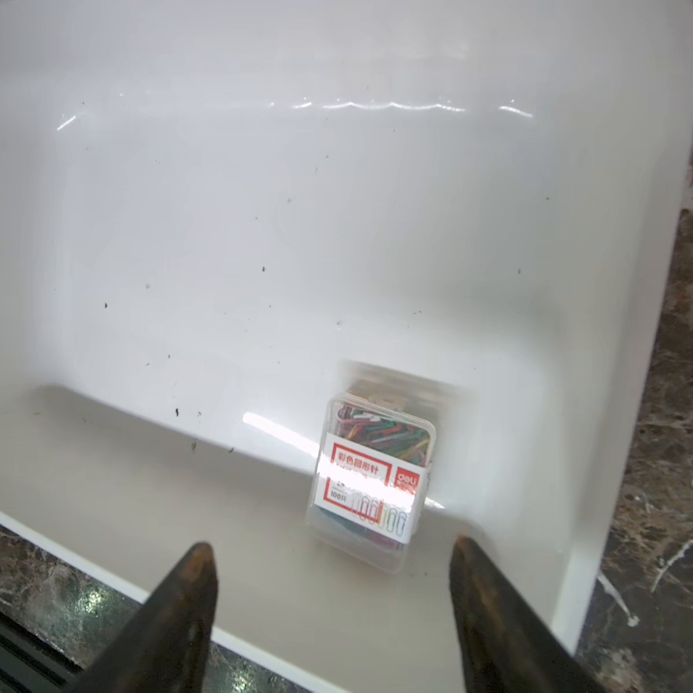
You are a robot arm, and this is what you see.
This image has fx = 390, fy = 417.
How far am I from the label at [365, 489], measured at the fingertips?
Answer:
About 0.085 meters.
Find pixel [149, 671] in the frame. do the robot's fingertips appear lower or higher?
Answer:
In the frame, the robot's fingertips appear higher than pixel [149, 671].
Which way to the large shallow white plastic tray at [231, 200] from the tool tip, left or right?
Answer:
Left, judging by the image.
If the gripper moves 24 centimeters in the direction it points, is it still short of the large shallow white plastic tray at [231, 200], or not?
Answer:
no
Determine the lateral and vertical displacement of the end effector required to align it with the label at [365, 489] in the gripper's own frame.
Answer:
Move 0.015 meters right and 0.047 meters down.
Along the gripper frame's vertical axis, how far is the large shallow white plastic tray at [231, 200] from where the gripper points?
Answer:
Shift 0.058 meters up.
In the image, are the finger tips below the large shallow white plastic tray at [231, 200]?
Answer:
Yes.
